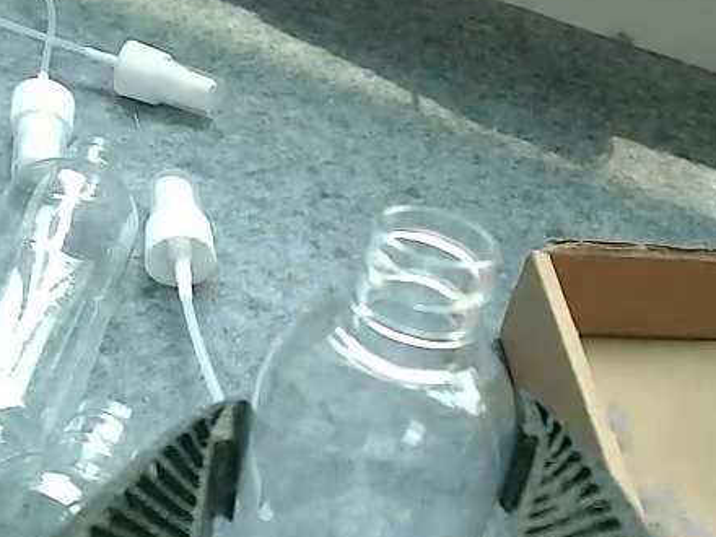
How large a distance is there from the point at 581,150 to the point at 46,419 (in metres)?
0.249

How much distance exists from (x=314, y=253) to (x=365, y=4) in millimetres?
192

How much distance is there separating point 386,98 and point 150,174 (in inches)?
4.67

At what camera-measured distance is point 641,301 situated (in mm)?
246

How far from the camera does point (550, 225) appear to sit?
0.297 meters

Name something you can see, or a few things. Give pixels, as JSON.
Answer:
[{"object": "clear open-necked bottle", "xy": [384, 375]}]

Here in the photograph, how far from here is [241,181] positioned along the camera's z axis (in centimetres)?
28.6

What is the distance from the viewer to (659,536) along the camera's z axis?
8.20 inches

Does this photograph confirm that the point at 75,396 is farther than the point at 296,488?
Yes

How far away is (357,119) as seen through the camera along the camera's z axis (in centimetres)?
32.6

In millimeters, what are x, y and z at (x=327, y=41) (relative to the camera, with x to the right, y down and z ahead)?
(-15, -113, 367)

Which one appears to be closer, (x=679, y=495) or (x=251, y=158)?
(x=679, y=495)

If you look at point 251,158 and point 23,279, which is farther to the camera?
point 251,158

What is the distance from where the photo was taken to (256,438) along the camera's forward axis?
0.431 feet

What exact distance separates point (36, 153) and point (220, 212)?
66 millimetres

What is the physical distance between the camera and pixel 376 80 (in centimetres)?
35.0

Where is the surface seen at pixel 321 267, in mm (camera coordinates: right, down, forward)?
(-13, 0, 261)

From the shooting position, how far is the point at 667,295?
0.804 ft
